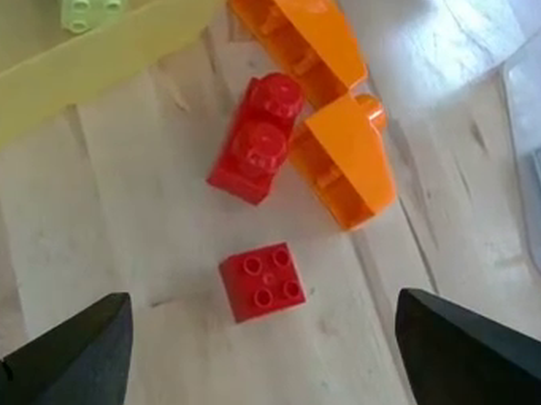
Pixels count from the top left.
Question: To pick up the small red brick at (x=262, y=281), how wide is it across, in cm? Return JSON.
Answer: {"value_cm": 3.7}

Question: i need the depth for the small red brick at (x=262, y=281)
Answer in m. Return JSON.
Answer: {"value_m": 0.249}

